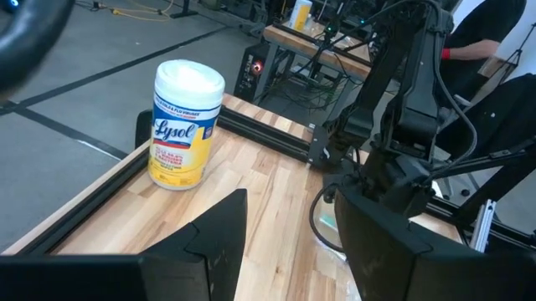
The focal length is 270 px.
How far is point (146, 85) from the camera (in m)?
2.36
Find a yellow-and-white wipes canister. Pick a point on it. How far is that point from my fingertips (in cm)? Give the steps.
Where the fingertips would meet: pixel (294, 200), depth ≈ 11.0 cm
Yellow-and-white wipes canister: pixel (185, 125), depth ≈ 41.6 cm
Forward = object depth - fingertip depth = 41.6 - 11.0 = 30.6 cm
Right of the fingertips ≈ -13.9 cm
Down from the fingertips ≈ -6.1 cm
Distance = √(forward² + right² + down²) = √(30.6² + (-13.9)² + (-6.1)²) = 34.2 cm
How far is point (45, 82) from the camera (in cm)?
197.3
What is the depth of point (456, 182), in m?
2.59
